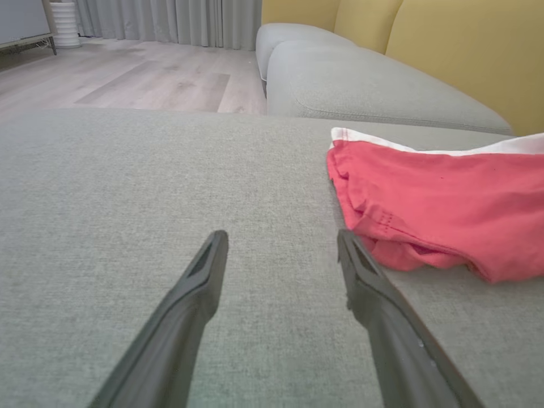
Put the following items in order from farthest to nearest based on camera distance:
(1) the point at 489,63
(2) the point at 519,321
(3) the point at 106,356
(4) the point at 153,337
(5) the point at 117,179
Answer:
(1) the point at 489,63, (5) the point at 117,179, (2) the point at 519,321, (3) the point at 106,356, (4) the point at 153,337

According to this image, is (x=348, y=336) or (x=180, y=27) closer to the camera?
(x=348, y=336)

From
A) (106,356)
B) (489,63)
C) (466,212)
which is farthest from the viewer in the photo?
(489,63)

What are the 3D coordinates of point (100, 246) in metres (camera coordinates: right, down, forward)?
(-0.105, 0.026, 0.170)

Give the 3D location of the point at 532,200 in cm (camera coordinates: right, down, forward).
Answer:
(19.9, -0.3, 19.8)

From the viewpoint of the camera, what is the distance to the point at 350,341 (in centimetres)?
13.4

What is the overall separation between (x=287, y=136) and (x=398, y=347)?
280 millimetres

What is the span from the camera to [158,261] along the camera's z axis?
6.42 inches

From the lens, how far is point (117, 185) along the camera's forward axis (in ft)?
0.722

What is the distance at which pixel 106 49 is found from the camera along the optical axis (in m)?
2.699

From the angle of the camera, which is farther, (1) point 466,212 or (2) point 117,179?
(2) point 117,179

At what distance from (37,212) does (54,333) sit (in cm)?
10.3

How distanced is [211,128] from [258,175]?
0.122m

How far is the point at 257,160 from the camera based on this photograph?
0.264 metres

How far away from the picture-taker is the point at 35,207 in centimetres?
19.5

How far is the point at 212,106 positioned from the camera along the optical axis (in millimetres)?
1570

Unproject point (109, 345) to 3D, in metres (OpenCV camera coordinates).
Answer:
(-0.076, 0.066, 0.126)

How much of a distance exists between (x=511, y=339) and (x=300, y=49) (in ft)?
3.816

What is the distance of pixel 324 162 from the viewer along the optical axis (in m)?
0.266

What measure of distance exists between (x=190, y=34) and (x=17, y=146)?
3.555 m

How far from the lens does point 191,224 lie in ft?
0.618

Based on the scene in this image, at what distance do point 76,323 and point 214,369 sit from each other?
7.3 cm

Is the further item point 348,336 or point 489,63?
point 489,63
